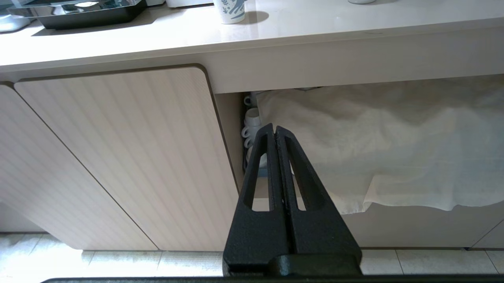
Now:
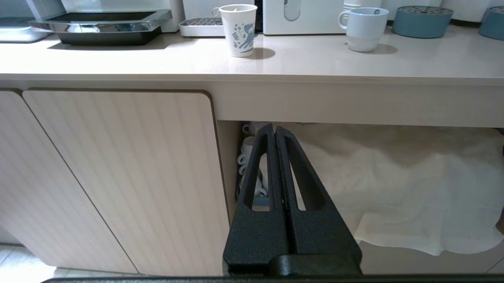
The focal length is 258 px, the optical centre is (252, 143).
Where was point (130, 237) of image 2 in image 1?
[145, 217]
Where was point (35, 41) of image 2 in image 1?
[19, 29]
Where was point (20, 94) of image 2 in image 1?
[12, 87]
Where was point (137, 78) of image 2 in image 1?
[127, 58]
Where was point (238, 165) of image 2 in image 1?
[243, 138]
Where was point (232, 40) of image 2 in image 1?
[221, 5]
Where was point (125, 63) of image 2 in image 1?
[112, 43]
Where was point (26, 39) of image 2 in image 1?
[10, 28]
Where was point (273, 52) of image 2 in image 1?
[267, 15]
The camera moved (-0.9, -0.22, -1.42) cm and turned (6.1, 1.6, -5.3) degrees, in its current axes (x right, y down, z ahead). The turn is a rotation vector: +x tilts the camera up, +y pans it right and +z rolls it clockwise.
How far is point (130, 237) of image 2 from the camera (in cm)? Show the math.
Match in image 1: (145, 217)
Lens distortion: small
Without the rotation = (145, 217) rotated by (-6.1, -1.6, 5.3) degrees = (124, 238)
Disparity in x = 124 - 130 = -6 px, too small to triangulate
Estimated depth ≈ 86.9 cm
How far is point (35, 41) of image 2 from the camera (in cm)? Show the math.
Match in image 1: (19, 29)
Lens distortion: small
Without the rotation = (19, 29) rotated by (-6.1, -1.6, 5.3) degrees = (27, 38)
Disparity in x = 27 - 35 = -8 px, too small to triangulate
Estimated depth ≈ 69.3 cm
